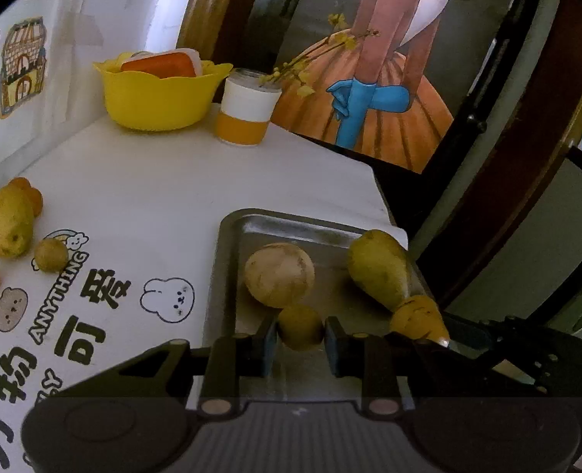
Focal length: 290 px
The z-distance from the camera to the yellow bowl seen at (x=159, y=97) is 30.6 cm.
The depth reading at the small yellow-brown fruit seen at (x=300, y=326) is 13.2 cm.
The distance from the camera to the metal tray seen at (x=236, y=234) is 25.3 cm.
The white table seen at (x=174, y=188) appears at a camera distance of 28.8 cm.
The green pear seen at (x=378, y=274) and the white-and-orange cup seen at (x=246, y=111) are 28.7 cm apart.
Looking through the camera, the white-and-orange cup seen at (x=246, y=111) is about 37.0 cm away.
